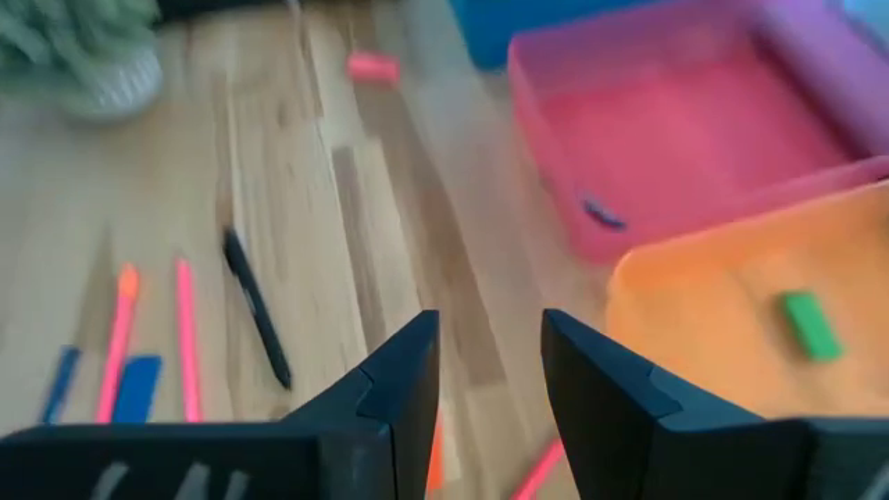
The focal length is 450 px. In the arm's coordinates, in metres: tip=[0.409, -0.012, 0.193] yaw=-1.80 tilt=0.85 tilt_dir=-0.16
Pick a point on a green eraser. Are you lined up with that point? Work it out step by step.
Green eraser: pixel (807, 324)
Going straight down, the gripper lands at: (492, 429)
Gap right in the image ≈ 0.213 m
Gap up in the image ≈ 0.064 m
Image right, in the arm's axes = (cos(yaw), sin(yaw)) = (cos(-1.80), sin(-1.80)) = (-0.227, -0.974)
Image up, in the arm's axes = (-sin(yaw), cos(yaw)) = (0.974, -0.227)
Move = gap right × image right + gap up × image up = 0.213 × (-0.227, -0.974) + 0.064 × (0.974, -0.227) = (0.014, -0.222) m
New position = tip + move = (0.409, -0.012) + (0.014, -0.222) = (0.423, -0.234) m
Distance to move = √(0.014² + (-0.222)²) = 0.222 m
Lined up (within 0.02 m)? 0.222 ≥ 0.02, so no
